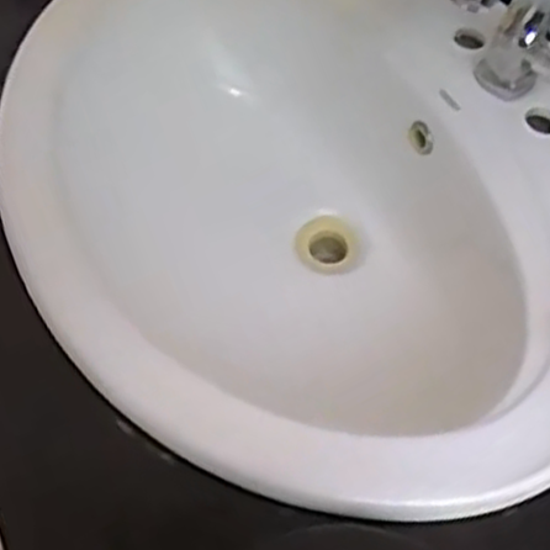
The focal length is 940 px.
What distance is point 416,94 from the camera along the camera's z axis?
74.0 cm

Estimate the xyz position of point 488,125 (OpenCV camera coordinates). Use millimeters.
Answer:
(168, -117, 722)

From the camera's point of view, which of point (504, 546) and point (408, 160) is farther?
point (408, 160)

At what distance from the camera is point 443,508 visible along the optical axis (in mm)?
560

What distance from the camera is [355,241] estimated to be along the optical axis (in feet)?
2.681

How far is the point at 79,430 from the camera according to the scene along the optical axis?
0.585 meters

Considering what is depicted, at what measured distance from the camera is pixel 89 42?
74.3cm

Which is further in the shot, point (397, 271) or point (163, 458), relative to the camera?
point (397, 271)

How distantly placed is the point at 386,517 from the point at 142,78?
0.395 m

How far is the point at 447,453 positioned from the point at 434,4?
384mm

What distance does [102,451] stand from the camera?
1.891 ft

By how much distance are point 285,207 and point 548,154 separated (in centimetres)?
22.8

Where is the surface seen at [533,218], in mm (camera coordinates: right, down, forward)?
(190, -41, 683)

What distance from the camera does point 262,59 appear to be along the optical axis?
2.527 feet

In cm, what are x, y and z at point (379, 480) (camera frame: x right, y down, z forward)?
(6.1, 11.7, 56.0)

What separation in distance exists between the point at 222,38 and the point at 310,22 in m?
0.077

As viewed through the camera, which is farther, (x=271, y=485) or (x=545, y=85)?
(x=545, y=85)

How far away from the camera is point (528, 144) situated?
2.337ft

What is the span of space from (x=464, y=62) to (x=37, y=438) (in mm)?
424

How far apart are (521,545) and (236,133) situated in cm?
38.8

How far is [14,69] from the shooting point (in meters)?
0.704
